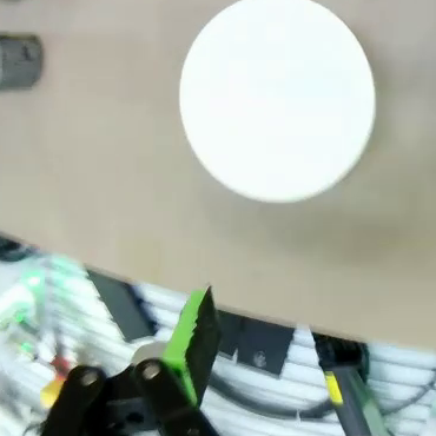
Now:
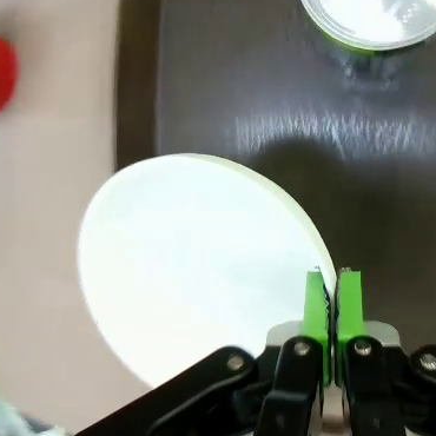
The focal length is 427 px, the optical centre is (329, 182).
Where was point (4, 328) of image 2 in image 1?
[210, 171]
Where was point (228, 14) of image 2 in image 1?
out of view
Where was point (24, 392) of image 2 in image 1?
[207, 267]
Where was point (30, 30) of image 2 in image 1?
out of view
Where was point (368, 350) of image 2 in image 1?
on the gripper
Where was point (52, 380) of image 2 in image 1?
[278, 241]
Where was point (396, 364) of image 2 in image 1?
on the gripper
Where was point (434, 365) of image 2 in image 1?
on the gripper
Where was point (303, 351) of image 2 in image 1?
on the gripper
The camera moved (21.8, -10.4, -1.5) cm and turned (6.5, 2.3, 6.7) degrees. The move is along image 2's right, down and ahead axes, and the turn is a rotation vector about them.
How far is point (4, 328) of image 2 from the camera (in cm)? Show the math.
Match in image 1: (210, 171)
Lens distortion: too large to triangulate
Depth by eye ~ 31.0 cm
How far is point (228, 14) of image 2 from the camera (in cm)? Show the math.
Match in image 1: out of view, so can't triangulate
Depth by eye ~ 24.6 cm
